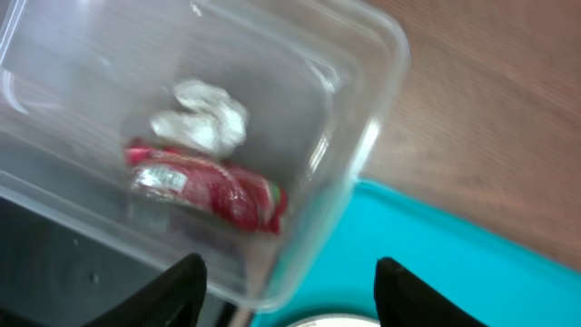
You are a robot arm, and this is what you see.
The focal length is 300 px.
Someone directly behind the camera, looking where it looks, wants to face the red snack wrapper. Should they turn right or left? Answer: Left
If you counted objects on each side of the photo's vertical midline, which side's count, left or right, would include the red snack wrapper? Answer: Left
